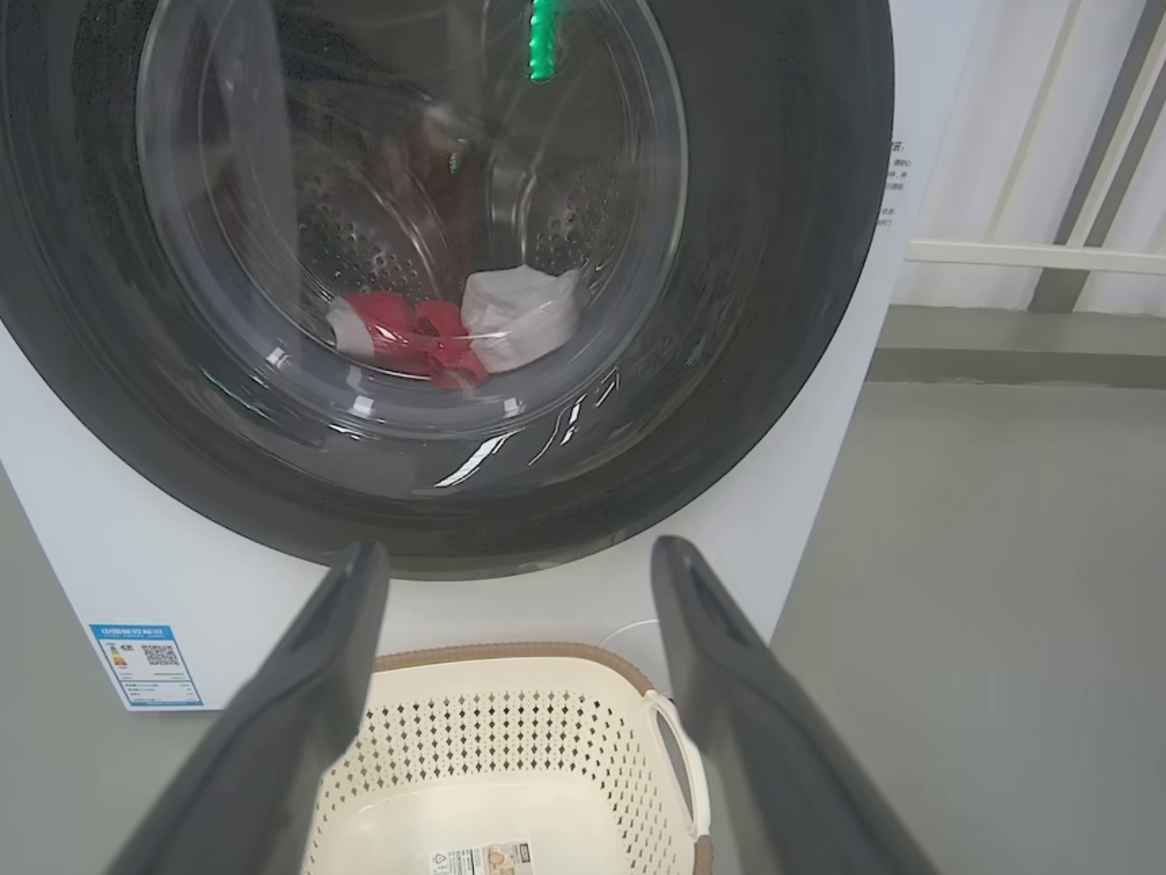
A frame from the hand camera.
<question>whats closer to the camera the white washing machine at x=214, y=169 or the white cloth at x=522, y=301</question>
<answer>the white washing machine</answer>
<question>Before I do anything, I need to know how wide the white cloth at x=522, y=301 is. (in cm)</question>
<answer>8.7 cm</answer>
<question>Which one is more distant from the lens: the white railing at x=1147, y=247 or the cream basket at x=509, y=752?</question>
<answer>the white railing</answer>
